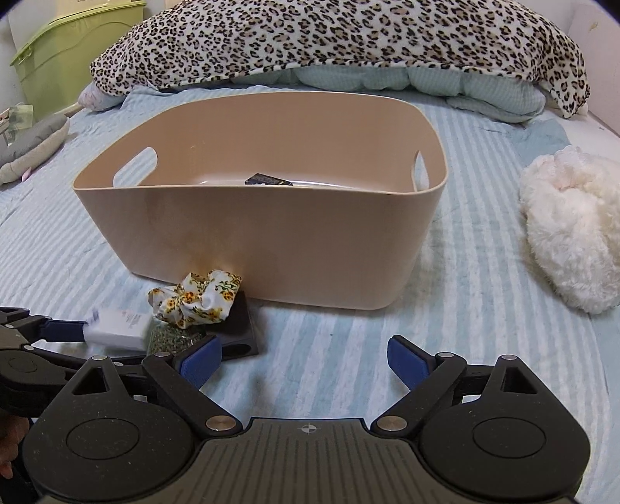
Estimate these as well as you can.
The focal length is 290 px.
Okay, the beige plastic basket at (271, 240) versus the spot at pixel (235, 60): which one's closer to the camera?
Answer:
The beige plastic basket at (271, 240).
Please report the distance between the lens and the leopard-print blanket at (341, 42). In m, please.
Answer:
0.510 m.
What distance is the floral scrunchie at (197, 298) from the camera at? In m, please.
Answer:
0.172 m.
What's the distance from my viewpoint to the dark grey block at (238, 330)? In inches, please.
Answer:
7.4 in.
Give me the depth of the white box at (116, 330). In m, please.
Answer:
0.193 m.
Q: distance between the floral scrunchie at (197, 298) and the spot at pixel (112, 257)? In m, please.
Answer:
0.181 m.
